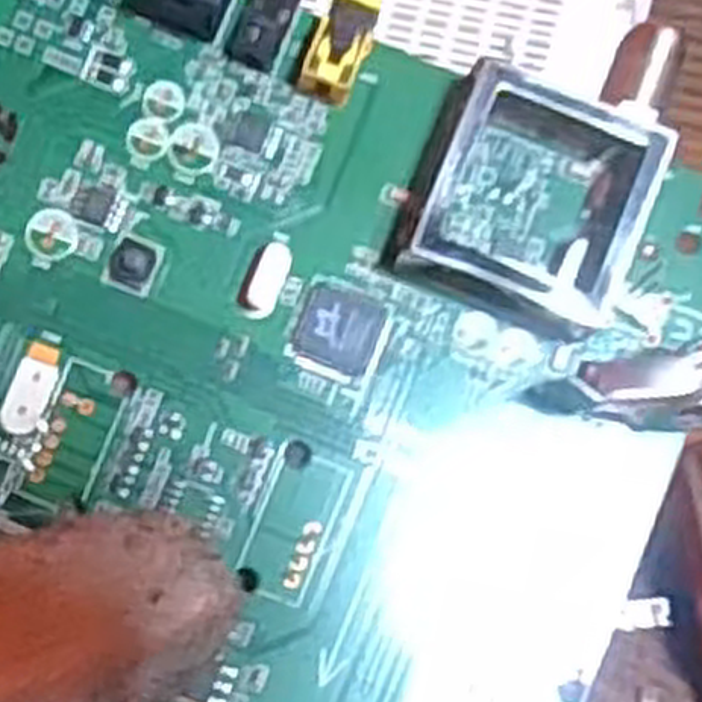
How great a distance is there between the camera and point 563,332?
0.581 ft

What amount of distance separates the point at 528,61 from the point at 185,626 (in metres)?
0.19

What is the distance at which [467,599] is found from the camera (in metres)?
0.17

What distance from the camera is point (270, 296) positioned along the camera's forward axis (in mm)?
172

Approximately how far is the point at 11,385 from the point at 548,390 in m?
0.07

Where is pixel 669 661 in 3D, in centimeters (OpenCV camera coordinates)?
(6.8, 6.8, 26.9)

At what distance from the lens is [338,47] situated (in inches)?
6.83

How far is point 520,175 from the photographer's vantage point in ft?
0.59

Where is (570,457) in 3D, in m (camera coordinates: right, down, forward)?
(0.030, 0.015, 0.175)

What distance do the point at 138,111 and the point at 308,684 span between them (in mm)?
83

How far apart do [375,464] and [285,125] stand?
49mm

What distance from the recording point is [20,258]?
6.57 inches

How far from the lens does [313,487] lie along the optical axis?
16.9 cm

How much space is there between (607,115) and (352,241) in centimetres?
3.7

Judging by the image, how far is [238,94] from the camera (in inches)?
6.91

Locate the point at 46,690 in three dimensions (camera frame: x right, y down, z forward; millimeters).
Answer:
(-36, 41, 140)

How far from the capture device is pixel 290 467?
169 mm
